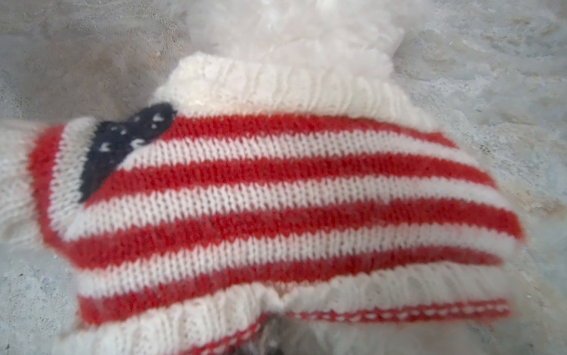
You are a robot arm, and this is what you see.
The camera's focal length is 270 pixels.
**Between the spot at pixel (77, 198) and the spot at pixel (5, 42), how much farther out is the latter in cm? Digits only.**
13.1

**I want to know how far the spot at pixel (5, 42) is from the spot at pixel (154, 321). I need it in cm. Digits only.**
28.9

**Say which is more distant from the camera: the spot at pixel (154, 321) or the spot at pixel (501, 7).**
spot at pixel (501, 7)

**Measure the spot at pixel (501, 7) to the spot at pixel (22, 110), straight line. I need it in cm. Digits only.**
39.3

